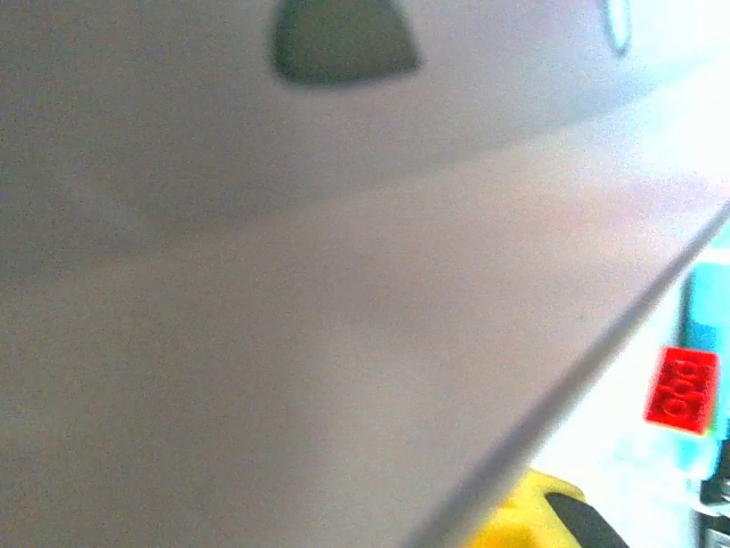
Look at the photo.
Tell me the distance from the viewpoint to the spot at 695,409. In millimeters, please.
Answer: 297
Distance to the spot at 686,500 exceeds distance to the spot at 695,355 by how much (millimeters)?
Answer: 68
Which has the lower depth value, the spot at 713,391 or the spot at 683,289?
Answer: spot at 713,391
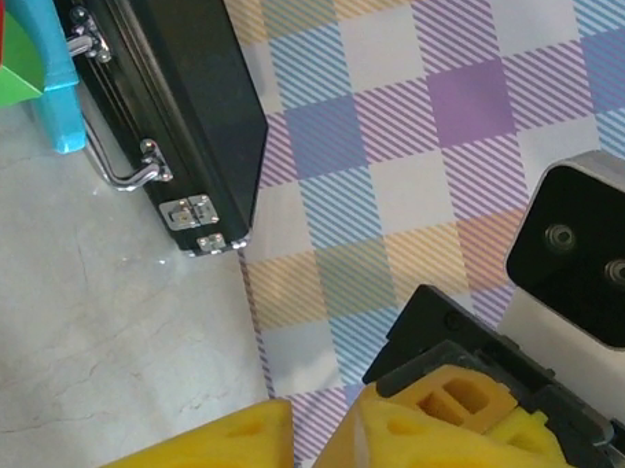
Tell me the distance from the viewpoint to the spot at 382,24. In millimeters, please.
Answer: 637
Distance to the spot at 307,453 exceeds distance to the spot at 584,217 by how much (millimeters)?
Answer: 562
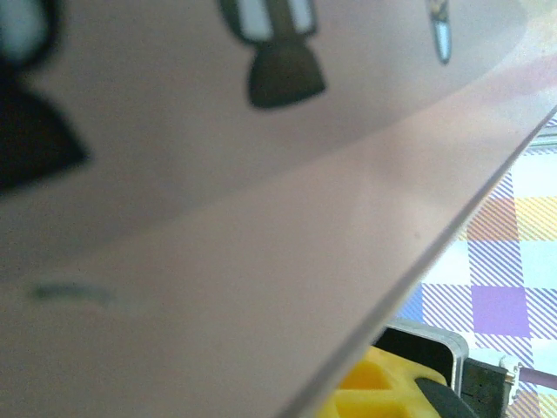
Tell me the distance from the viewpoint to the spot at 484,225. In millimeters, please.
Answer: 681
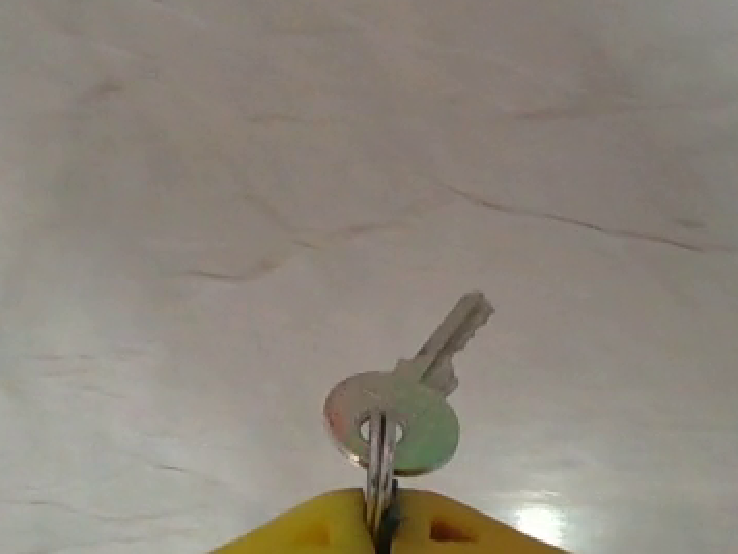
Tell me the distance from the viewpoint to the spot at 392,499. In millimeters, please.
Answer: 86
